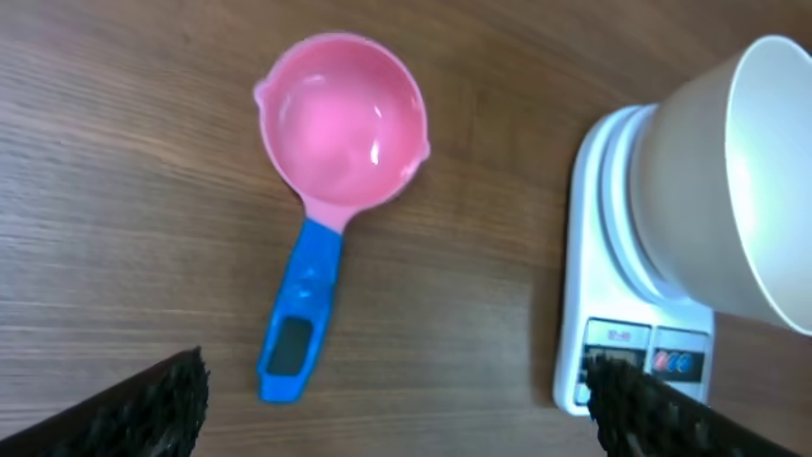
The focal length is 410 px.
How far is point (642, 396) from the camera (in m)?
0.079
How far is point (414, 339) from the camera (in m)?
0.223
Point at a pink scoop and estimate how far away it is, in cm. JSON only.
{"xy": [340, 121], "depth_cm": 20.4}
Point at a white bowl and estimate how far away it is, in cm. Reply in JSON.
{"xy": [749, 179], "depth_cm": 30.3}
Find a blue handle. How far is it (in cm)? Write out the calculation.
Location: (302, 311)
Opposite edges: (276, 401), (326, 228)
Apparent size = √((326 - 276)² + (401 - 228)²) = 180 px
True size ≈ 7.9 cm
Distance from the camera = focal length · true size / apparent size = 410 · 7.9 / 180 = 18.0 cm
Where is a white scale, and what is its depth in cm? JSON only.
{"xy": [621, 343], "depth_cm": 26.9}
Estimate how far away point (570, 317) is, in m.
0.257
